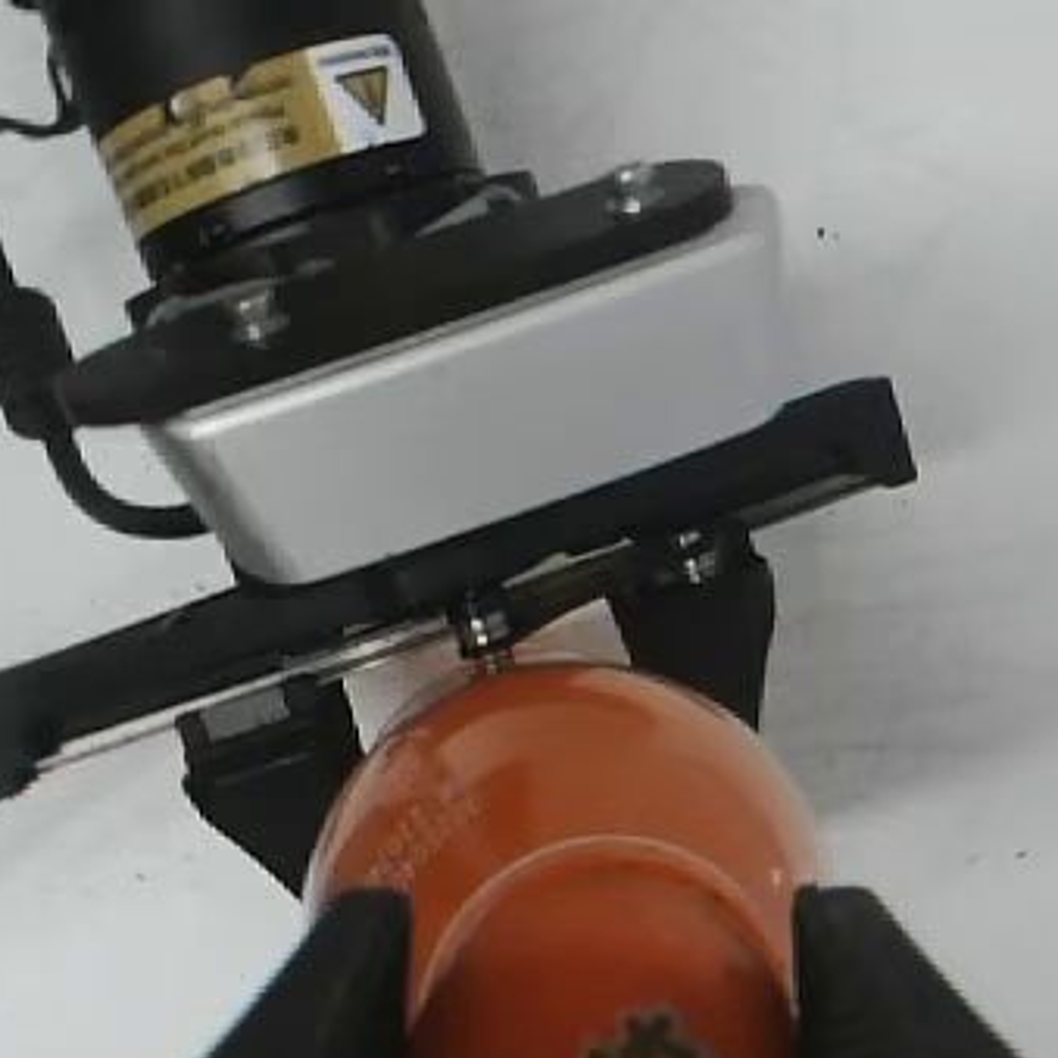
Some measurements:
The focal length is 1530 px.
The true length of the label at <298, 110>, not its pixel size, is 4.7 centimeters.
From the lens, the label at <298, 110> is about 21.9 centimeters away.
